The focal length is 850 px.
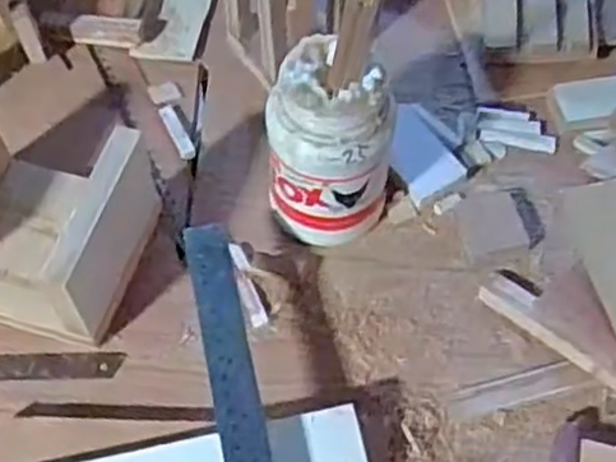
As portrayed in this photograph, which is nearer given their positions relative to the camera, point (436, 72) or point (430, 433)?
point (430, 433)

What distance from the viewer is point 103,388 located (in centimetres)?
52.8

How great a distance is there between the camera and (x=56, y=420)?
51.1 cm

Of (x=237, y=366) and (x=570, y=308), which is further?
(x=570, y=308)

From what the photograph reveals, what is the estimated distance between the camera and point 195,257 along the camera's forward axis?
20.18 inches

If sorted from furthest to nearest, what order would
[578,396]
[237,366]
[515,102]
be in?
[515,102] > [578,396] > [237,366]

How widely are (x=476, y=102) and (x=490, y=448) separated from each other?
26.5 cm

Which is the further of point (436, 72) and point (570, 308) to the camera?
point (436, 72)

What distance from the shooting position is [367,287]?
0.565 m

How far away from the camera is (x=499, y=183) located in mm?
607

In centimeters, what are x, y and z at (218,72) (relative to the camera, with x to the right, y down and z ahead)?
(-7.0, -12.4, 66.2)

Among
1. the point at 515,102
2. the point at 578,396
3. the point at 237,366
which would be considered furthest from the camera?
the point at 515,102

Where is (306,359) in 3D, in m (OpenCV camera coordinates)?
(-0.001, 0.082, 0.543)

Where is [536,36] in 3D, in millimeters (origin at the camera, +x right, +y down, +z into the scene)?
(175, -149, 651)

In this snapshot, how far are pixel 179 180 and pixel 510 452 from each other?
29.0 centimetres

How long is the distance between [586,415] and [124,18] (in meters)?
0.444

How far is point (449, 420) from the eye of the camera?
1.701 feet

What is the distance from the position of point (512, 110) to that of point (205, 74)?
0.237 metres

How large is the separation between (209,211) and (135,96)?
0.119 meters

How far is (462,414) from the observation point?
52.0 centimetres

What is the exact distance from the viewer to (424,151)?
1.985ft

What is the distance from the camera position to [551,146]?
625 millimetres

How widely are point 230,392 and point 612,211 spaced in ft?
0.929
